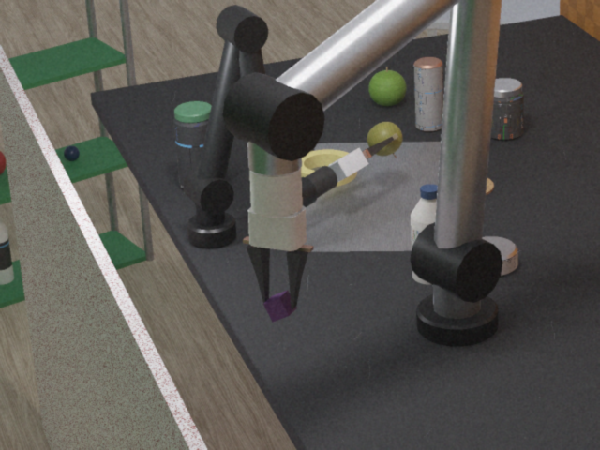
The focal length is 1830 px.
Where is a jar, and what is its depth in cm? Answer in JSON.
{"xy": [507, 110], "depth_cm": 334.3}
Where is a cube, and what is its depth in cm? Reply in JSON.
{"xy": [279, 306], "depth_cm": 250.0}
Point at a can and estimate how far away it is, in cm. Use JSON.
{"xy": [428, 94], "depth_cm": 339.3}
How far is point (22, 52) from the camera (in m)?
6.178
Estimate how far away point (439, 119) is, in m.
3.421
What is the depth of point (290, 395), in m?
2.606
